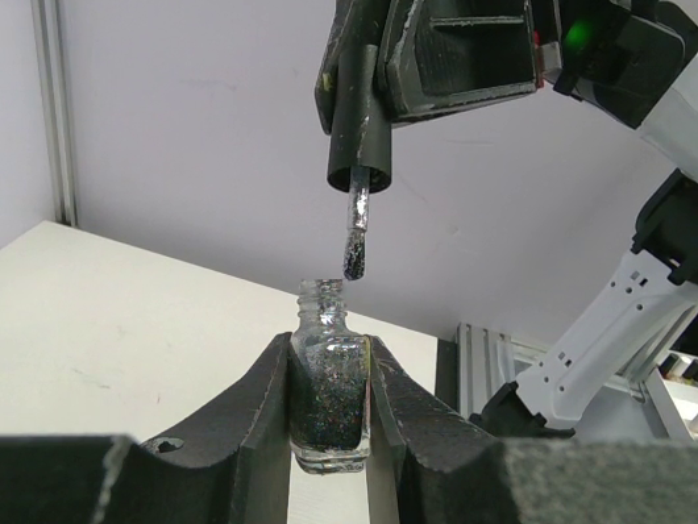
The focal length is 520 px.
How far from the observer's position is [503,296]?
857mm

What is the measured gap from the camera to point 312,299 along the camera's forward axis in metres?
0.127

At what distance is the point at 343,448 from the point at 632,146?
721mm

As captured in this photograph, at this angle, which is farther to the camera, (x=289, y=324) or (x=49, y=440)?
(x=289, y=324)

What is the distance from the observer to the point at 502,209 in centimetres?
77.9

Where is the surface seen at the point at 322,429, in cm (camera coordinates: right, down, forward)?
(-0.6, 3.8, 11.7)

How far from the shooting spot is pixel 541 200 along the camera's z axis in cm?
76.1

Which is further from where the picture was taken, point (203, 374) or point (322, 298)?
point (203, 374)

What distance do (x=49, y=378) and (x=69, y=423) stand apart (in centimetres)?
7.6

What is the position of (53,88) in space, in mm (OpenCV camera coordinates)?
(-453, -265, 786)

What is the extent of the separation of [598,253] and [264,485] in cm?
80.4

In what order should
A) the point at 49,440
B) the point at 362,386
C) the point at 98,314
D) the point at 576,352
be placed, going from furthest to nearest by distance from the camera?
the point at 98,314
the point at 576,352
the point at 362,386
the point at 49,440

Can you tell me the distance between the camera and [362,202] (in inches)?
4.93

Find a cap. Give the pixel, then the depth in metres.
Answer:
[357,134], 0.128 metres

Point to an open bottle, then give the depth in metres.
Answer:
(332, 404), 0.118 metres

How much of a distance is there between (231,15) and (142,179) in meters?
0.313

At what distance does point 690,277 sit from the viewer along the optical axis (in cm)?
43.3

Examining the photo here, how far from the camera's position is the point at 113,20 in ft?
2.428

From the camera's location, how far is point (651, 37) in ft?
0.891
